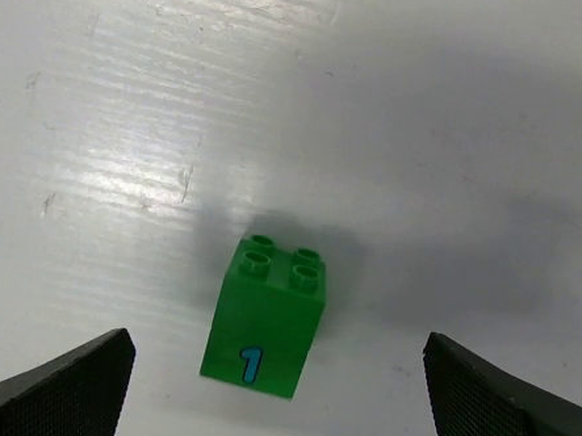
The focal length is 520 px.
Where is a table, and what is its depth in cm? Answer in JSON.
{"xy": [469, 93], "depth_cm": 15.6}
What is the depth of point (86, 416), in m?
0.122
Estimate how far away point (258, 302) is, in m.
0.152
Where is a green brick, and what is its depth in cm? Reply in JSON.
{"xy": [266, 317], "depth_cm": 15.4}
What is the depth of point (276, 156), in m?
0.167
